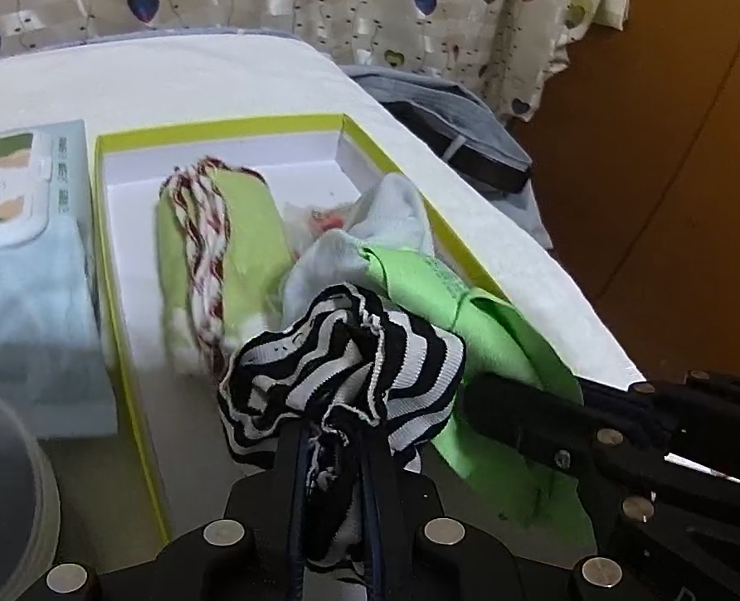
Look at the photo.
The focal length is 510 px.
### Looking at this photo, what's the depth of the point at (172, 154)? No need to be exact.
26 centimetres

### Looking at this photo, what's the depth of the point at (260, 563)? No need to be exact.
7 centimetres

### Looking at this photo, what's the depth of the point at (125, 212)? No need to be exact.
24 centimetres

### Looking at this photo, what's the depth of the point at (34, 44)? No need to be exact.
49 centimetres

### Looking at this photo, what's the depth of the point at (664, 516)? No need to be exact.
8 centimetres

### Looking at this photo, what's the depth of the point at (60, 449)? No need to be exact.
15 centimetres

